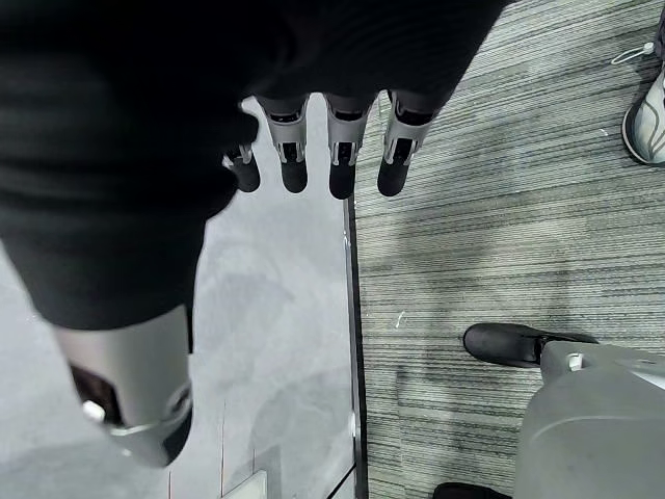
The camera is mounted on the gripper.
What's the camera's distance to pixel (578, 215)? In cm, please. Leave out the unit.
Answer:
57.0
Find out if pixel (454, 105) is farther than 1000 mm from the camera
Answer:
nope
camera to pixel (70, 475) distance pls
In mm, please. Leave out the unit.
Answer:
203
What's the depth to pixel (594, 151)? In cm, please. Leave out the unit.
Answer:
56.5
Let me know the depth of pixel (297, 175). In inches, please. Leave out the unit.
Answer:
7.0
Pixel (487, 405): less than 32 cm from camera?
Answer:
nope
